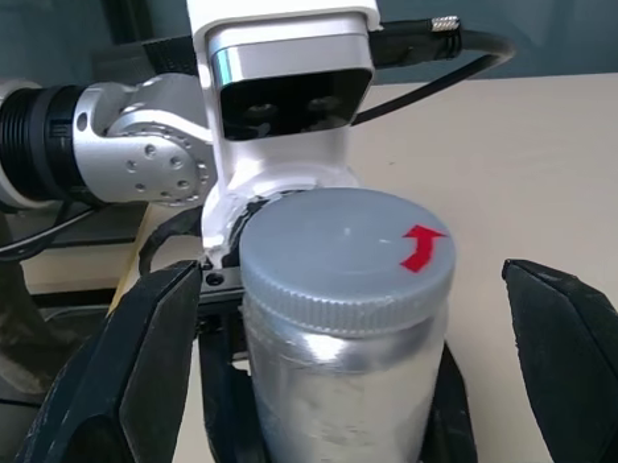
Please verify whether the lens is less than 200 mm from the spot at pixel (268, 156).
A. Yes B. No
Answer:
A. Yes
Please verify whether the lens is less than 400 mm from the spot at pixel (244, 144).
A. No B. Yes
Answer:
B. Yes
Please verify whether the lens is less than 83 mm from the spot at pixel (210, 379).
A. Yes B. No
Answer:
B. No
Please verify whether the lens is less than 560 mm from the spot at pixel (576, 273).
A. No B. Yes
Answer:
B. Yes
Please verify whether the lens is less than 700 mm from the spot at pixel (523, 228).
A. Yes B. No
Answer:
A. Yes
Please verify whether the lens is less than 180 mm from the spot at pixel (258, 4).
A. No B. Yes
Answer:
B. Yes
